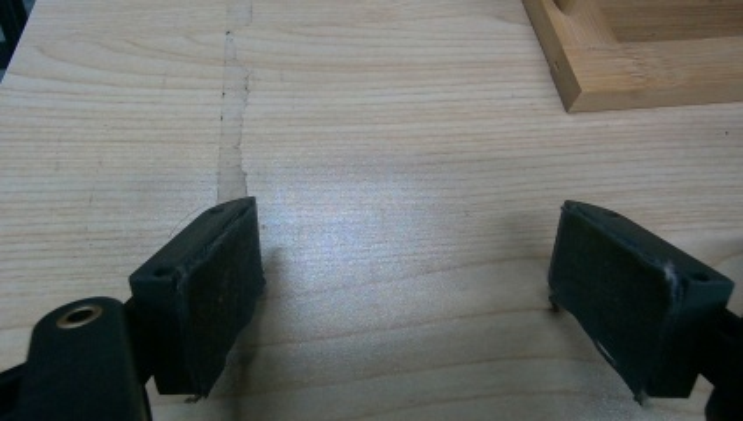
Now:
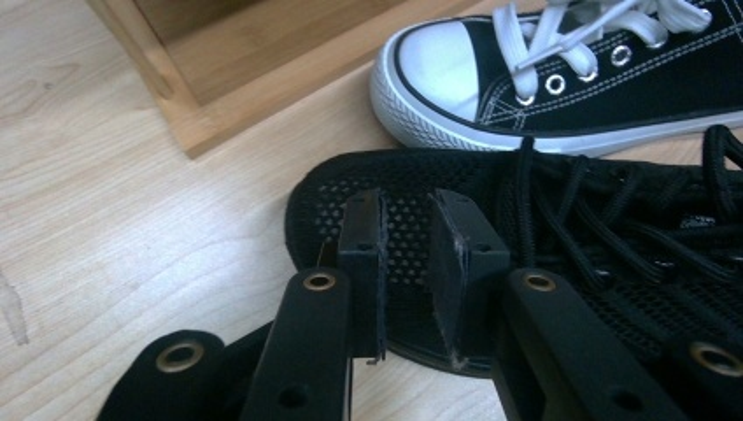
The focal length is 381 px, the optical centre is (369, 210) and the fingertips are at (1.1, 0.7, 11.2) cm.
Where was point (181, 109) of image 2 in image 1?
[586, 34]
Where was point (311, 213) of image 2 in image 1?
out of view
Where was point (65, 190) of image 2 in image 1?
[367, 76]
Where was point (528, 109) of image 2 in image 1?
out of view
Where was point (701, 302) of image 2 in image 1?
out of view
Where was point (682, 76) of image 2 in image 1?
out of view
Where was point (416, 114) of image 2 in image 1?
out of view
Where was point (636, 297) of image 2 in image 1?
out of view
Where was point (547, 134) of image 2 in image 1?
out of view
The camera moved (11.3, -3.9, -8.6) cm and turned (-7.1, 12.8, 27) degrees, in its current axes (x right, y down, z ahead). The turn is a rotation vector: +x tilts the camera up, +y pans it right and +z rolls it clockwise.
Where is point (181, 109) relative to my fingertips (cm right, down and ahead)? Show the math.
Same point in image 1: (586, 34)
Lens distortion: small
With the camera's turn undone = (586, 34) rotated by (7.1, -12.8, -27) degrees = (389, -73)
Parallax in x = 389 − 181 = 208 px
Pixels from centre = 389 − 369 = 20 px
Depth = (focal length × move right − pixels from centre × move ahead) / parallax = (381 × 11.3 − 20 × (-8.6)) / 208 = (4305.3 − (-172)) / 208 = 4477.3 / 208 = 21.5 cm
Right of the camera = (x − centre x) × depth / focal length = (181 − 369) × 21.5 / 381 = -10.6 cm
Down from the camera = (y − centre y) × depth / focal length = (109 − 210) × 21.5 / 381 = -5.7 cm
From the fingertips = (right, down, depth) − fingertips = (-10.6, -5.7, 21.5) − (1.1, 0.7, 11.2) = (-11.7, -6.4, 10.3) cm
Is that point where the fingertips would close? no
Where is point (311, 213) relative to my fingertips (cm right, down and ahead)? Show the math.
Same point in image 1: out of view, so can't triangulate
Estimated depth ≈ 15.2 cm
Right of the camera = (x − centre x) × depth / focal length = (311 − 369) × 15.2 / 381 = -2.3 cm
Down from the camera = (y − centre y) × depth / focal length = (213 − 210) × 15.2 / 381 = 0.1 cm
From the fingertips = (right, down, depth) − fingertips = (-2.3, 0.1, 15.2) − (1.1, 0.7, 11.2) = (-3.4, -0.6, 4.0) cm
Is that point where the fingertips would close? no
